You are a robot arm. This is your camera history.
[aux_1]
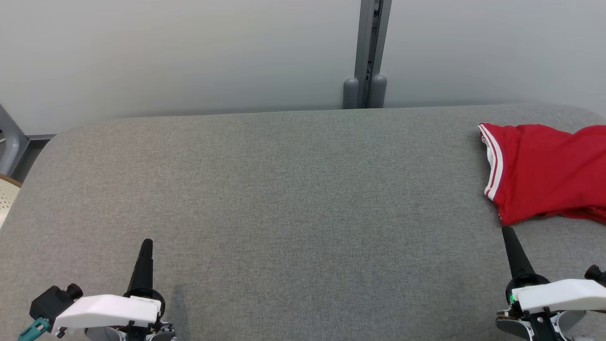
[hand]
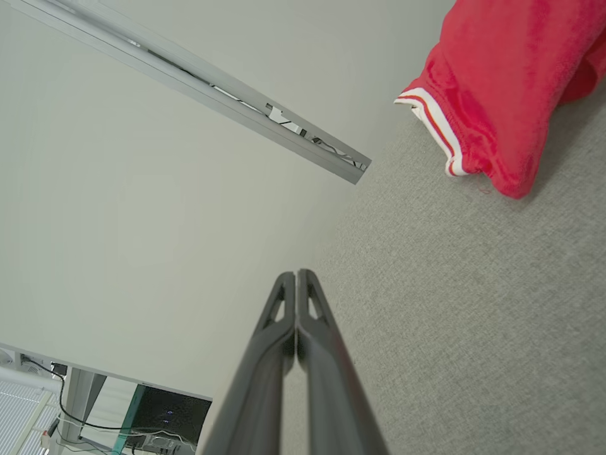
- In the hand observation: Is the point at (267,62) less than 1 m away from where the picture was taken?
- yes
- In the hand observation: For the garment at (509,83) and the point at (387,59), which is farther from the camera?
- the point at (387,59)
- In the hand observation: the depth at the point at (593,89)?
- 0.162 m
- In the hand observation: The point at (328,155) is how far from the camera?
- 0.714 m
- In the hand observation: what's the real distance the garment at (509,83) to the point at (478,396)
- 0.169 m
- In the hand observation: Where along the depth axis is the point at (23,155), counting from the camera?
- 0.660 m
